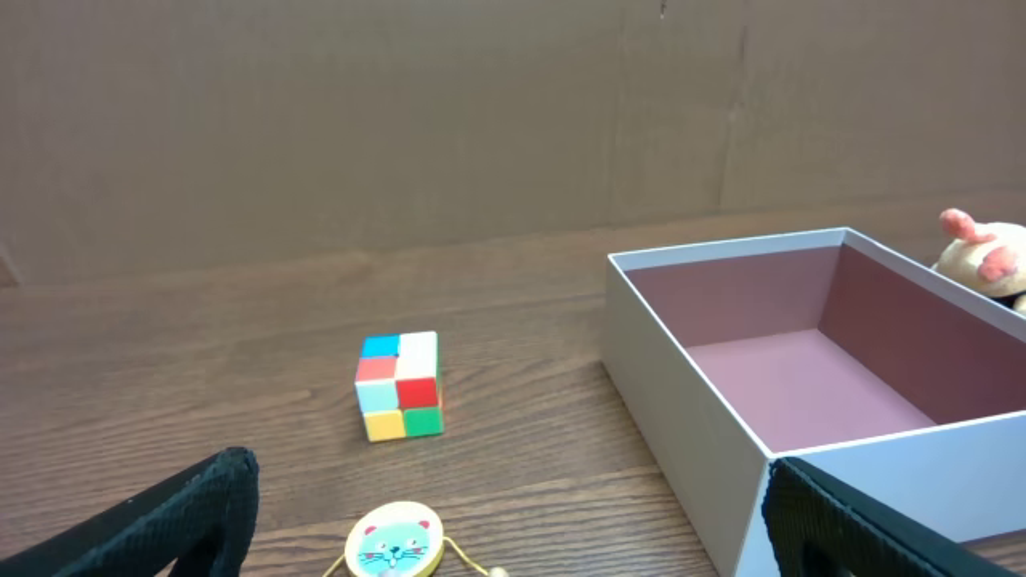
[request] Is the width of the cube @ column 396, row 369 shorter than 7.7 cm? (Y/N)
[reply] Y
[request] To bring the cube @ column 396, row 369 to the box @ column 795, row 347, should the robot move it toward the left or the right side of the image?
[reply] right
